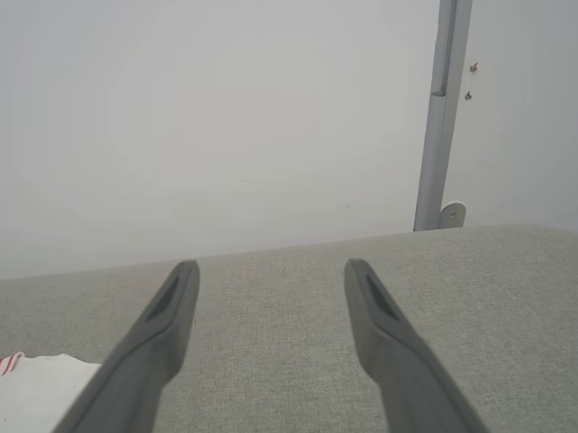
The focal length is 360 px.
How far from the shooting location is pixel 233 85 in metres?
0.45

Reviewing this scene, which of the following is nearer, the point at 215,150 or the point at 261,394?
the point at 261,394

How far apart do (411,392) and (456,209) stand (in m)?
0.62

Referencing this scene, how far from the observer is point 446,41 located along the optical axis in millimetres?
490

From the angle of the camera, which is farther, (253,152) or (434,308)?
(253,152)

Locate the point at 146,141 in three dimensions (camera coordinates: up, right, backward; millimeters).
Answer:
(101, -190, -467)

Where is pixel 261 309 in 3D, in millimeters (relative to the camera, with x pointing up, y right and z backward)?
(-80, -24, -313)

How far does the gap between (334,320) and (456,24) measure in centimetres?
42.7

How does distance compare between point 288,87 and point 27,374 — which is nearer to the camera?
point 27,374

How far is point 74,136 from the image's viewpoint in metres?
0.45

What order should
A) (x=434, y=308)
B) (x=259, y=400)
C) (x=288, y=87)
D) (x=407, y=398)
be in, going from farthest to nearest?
(x=288, y=87)
(x=434, y=308)
(x=259, y=400)
(x=407, y=398)

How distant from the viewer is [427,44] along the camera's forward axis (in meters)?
0.45

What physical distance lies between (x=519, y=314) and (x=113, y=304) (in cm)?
35.2

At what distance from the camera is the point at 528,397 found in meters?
0.24

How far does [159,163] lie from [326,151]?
0.760 feet

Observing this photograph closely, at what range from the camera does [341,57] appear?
448mm

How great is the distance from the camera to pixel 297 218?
1.824 feet

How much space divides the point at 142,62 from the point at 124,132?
93 mm

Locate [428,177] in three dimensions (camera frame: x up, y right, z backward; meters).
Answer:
(0.062, 0.220, -0.584)

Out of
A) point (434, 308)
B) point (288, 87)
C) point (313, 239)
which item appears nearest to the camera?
point (434, 308)

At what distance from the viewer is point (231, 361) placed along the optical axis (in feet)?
0.88

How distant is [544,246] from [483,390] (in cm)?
21.1

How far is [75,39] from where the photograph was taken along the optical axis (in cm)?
39.8
